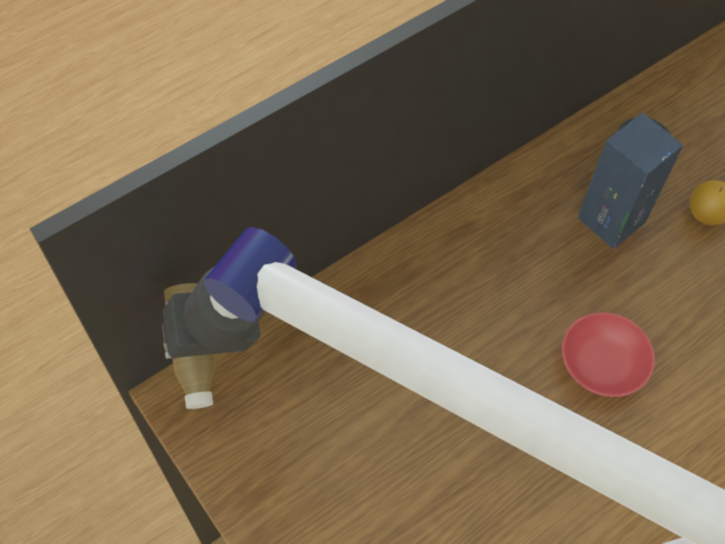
[request] How far from the surface at <141, 331> is the surface at <606, 353>? I need it in m. Reply in plain English.
[reply] ~0.6 m
[request] How far from the bowl near <608, 354> is the surface at <510, 450>? I need it in m. Reply in plain English.
[reply] ~0.2 m
[request] How far from the surface at <182, 381> is the surface at <602, 184>? I need it in m. Reply in plain English.
[reply] ~0.6 m
[request] How far from the surface at <282, 64> is the box near <628, 179>? I need it in m. Reply in plain English.
[reply] ~1.5 m
[request] Report the depth value at the box near <628, 179>. I need it in m. Reply in plain English.
[reply] The box near <628, 179> sits about 1.3 m away.
[request] Work out how far the surface at <141, 331> is from the camera's viewpoint. I need it in m. Reply in plain English.
[reply] 1.2 m, roughly.
[request] Give me the range from the camera to the surface at <182, 381>. I need it in m. Reply in plain English.
[reply] Roughly 1.1 m.
